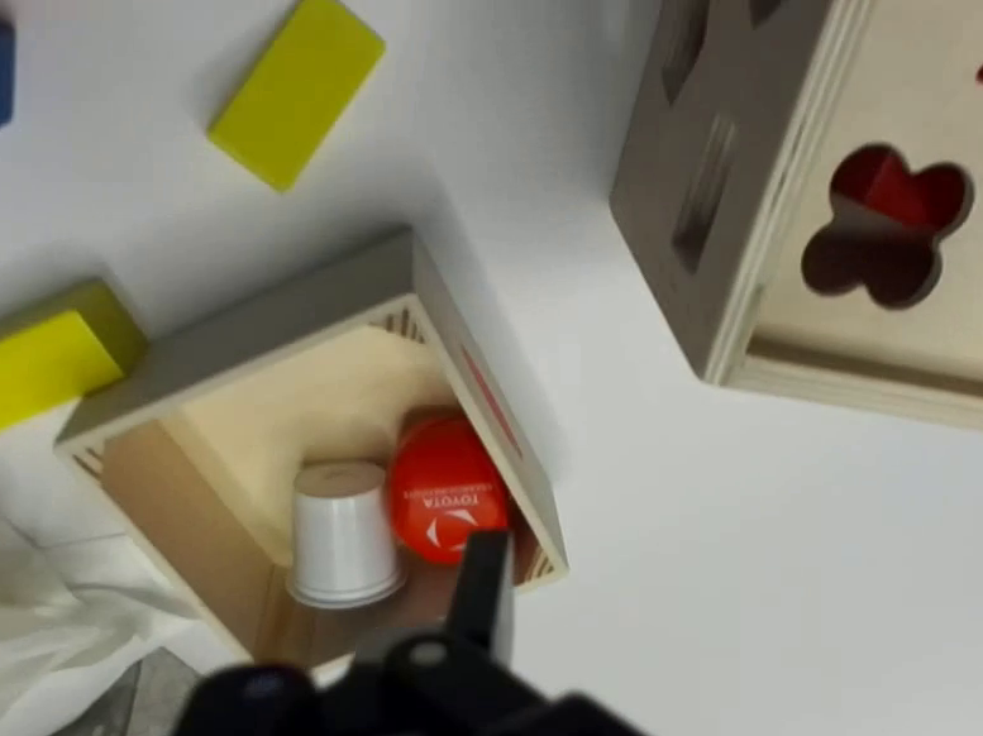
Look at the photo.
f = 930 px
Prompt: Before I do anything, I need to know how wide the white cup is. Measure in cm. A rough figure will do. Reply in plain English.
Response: To grasp the white cup, the gripper must open about 4 centimeters.

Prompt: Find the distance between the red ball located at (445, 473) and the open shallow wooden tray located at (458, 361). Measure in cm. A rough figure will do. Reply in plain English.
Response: distance from the red ball to the open shallow wooden tray is roughly 5 centimeters

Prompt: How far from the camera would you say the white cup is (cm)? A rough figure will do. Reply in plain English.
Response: The white cup is at a depth of 36 centimeters.

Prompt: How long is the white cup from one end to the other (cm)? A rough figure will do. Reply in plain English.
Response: The longest measurement of the white cup is around 6 centimeters.

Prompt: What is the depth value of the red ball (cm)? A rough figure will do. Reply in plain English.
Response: By my estimate, the red ball is 35 centimeters from the camera.

